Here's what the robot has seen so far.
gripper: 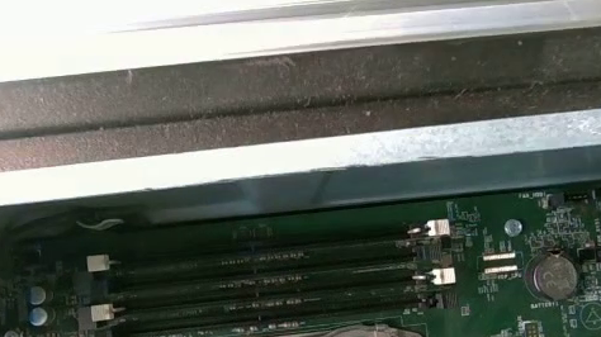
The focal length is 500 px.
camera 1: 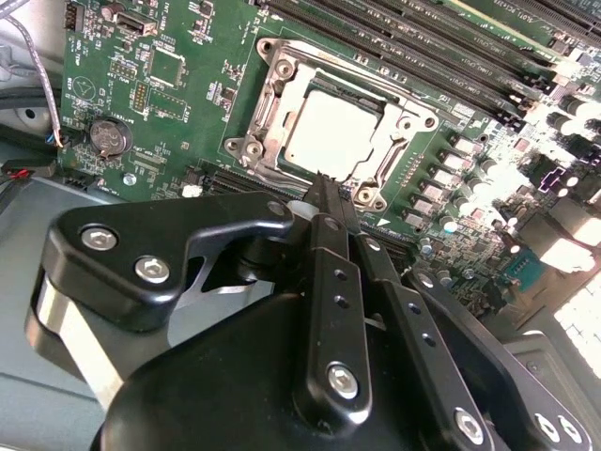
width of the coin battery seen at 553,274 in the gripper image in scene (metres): 0.022
